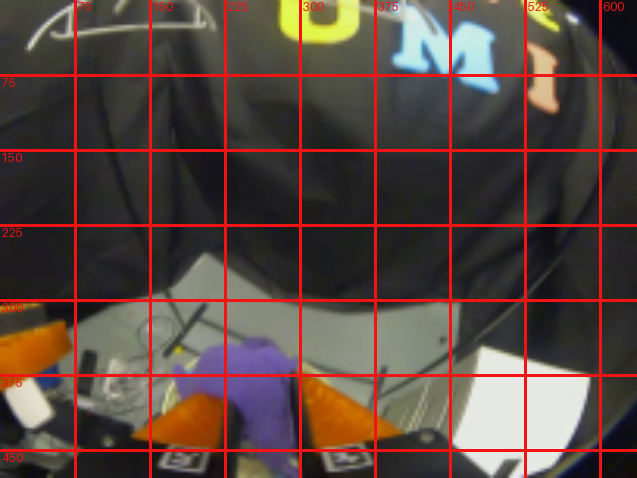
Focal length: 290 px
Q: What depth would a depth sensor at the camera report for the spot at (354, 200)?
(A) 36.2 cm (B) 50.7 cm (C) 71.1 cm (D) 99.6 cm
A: D
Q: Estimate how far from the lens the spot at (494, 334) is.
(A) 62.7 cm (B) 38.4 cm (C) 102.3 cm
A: C
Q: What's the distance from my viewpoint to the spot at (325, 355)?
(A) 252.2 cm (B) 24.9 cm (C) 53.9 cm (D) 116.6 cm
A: D
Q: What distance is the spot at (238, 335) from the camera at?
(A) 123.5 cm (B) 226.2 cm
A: A
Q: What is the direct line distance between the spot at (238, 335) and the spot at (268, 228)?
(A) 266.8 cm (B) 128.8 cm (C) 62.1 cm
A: C
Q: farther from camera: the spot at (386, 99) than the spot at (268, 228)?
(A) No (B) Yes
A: A
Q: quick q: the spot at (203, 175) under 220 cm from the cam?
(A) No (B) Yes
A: B
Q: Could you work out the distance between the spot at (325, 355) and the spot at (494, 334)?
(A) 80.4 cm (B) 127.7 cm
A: A
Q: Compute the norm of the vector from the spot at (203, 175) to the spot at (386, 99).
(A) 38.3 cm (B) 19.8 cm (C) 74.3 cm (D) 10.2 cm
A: C
